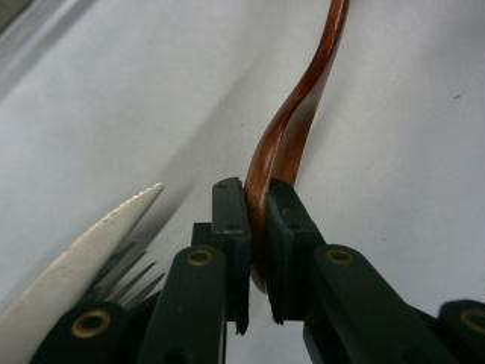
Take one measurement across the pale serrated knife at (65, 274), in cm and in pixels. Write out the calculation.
Actual span: about 1.6 cm
Opposite edges: (53, 263), (85, 291)
Span in the image = sqrt((85 - 53)^2 + (291 - 263)^2) = 43 px
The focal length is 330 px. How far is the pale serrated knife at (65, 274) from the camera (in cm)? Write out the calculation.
Depth = focal length * actual span / span in the image = 330 * 1.6 / 43 = 12.3 cm
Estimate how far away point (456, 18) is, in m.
0.175
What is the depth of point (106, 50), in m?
0.164
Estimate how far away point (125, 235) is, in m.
0.128
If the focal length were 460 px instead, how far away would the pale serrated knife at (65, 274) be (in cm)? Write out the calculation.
Depth = focal length * actual span / span in the image = 460 * 1.6 / 43 = 17.1 cm
